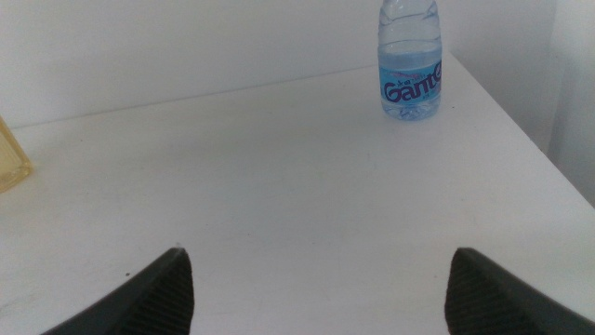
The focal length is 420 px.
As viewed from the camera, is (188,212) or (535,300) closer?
(535,300)

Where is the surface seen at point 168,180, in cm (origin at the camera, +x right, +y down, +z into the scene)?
(-13.7, 1.5, 44.8)

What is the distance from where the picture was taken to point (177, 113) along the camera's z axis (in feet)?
1.921

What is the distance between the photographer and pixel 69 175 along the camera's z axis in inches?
19.36

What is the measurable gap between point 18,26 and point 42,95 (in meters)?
0.104

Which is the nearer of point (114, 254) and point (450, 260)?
point (450, 260)

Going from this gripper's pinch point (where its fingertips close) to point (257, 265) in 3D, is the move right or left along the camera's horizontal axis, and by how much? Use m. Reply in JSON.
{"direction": "left", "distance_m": 0.038}

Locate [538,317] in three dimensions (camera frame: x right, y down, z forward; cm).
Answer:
(4.6, 2.9, 8.0)

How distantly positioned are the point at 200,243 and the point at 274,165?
12.1cm

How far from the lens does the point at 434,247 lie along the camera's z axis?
310mm

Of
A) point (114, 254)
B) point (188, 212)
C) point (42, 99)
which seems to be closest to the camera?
point (114, 254)

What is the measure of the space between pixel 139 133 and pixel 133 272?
0.840 ft

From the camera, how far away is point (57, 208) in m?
0.438

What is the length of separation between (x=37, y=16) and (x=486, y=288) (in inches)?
26.12

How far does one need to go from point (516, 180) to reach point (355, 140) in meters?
0.160

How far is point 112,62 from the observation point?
0.614 meters

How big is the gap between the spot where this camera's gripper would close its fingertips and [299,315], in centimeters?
17.5

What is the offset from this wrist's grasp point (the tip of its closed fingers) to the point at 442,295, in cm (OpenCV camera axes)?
(8.7, 5.2, 15.5)

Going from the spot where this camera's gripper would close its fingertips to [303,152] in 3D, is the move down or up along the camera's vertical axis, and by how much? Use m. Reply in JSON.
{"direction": "up", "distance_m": 0.047}

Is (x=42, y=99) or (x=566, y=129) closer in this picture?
(x=566, y=129)

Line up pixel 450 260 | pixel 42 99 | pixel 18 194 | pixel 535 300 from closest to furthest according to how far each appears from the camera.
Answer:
pixel 535 300 → pixel 450 260 → pixel 18 194 → pixel 42 99

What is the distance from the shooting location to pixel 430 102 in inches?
17.83

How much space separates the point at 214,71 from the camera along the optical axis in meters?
0.622

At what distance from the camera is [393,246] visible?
317 millimetres

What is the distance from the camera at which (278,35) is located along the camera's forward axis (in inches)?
23.40

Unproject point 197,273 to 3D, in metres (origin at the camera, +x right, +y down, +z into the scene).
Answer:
(-0.078, 0.083, 0.329)

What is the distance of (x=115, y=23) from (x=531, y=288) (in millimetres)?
617
